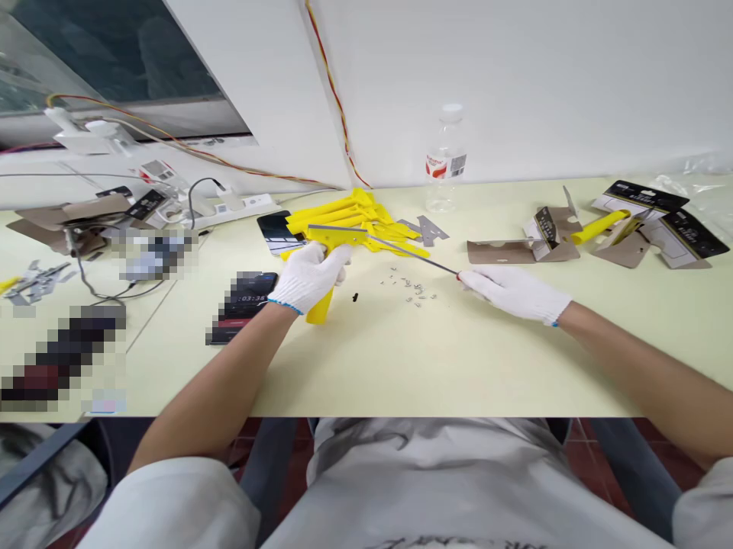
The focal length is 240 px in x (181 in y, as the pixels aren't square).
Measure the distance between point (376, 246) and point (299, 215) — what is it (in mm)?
183

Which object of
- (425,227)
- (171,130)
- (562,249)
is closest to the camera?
(562,249)

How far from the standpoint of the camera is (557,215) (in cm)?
46.2

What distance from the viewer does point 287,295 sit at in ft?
0.99

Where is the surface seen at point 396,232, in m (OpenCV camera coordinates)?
(0.061, -0.112, 0.487)

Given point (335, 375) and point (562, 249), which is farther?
point (562, 249)

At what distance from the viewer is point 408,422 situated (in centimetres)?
35.5

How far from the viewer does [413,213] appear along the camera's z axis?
1.744ft

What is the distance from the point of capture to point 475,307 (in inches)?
14.08

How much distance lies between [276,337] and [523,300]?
0.30 metres

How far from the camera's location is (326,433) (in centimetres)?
45.4

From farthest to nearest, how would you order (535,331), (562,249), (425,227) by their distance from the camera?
(425,227) → (562,249) → (535,331)

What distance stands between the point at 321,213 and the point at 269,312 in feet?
1.05

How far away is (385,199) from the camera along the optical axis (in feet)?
1.97

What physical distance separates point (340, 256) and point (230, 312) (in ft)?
0.78

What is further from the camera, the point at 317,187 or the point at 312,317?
the point at 317,187

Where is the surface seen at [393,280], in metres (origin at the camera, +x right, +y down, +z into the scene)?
(0.047, 0.014, 0.417)

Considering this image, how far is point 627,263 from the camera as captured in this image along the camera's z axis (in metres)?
0.37

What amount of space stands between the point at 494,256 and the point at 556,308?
193 millimetres

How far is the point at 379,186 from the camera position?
1.941 ft

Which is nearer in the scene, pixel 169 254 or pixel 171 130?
pixel 169 254

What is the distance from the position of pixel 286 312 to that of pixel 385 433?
28.5 cm

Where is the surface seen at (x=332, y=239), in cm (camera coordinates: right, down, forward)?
(-4.5, -6.3, 34.0)
